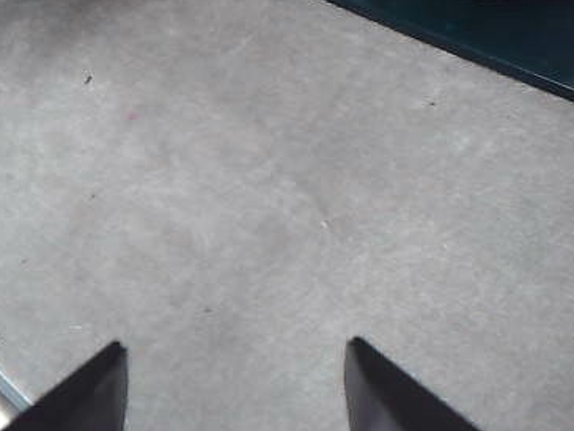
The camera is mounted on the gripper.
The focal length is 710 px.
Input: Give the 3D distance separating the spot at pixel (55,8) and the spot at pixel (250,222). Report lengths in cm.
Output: I'd say 20.9 centimetres.
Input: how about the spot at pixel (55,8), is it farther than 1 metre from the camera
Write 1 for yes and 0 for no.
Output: 0
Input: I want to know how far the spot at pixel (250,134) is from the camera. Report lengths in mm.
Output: About 361 millimetres from the camera.
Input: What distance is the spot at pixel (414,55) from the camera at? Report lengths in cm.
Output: Depth: 35.3 centimetres.
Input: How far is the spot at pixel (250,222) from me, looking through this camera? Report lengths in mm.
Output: Somewhere near 342 millimetres.
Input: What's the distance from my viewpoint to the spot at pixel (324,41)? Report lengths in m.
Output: About 0.370 metres.
